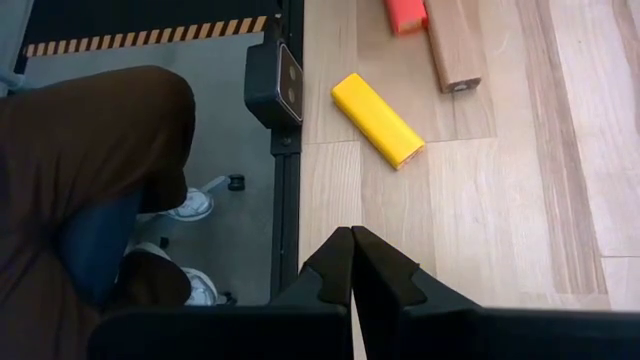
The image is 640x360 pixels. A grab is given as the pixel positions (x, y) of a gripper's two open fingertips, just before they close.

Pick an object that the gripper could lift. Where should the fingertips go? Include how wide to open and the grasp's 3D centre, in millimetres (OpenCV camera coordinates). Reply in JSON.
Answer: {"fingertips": [[349, 143], [400, 102]], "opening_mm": 47, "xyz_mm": [38, -42, 233]}

